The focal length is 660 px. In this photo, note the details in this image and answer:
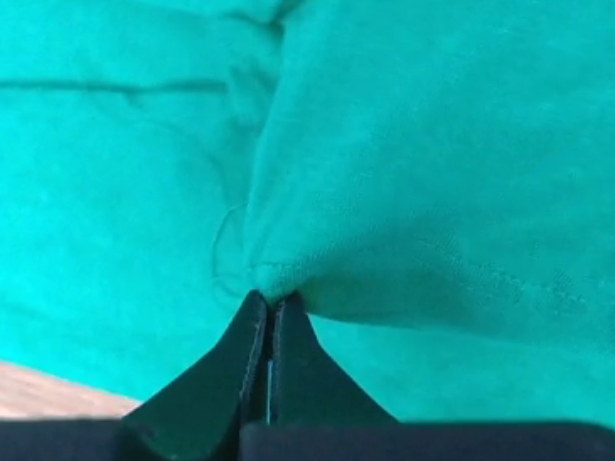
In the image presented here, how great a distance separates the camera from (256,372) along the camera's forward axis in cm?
9.8

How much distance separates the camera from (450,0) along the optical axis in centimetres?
13.7

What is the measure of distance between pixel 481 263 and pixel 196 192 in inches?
3.17

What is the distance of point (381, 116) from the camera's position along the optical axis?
150mm

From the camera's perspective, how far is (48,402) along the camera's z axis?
262 mm

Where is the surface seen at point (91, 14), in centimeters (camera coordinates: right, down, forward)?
(-5.8, -5.9, 17.6)

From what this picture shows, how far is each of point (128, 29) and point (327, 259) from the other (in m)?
0.081

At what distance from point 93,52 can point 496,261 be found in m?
0.121

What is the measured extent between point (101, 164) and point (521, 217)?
11.9cm

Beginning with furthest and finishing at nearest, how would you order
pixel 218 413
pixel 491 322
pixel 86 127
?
pixel 86 127 > pixel 491 322 > pixel 218 413

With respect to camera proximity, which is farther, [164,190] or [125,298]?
[125,298]

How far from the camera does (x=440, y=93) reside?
143 mm

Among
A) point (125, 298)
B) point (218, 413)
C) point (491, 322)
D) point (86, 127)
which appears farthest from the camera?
point (125, 298)

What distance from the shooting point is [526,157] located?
0.146 m

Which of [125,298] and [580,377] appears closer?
[580,377]

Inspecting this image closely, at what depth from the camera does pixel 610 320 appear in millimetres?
159

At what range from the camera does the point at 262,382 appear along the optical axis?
0.096 metres

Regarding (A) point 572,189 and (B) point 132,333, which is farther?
(B) point 132,333

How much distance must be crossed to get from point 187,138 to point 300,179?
0.123 ft

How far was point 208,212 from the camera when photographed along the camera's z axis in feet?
0.622

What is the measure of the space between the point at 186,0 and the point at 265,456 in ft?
0.473

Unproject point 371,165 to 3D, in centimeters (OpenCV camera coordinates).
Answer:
(1.5, -1.5, 15.5)

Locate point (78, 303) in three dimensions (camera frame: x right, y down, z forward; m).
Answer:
(-0.078, 0.025, 0.225)
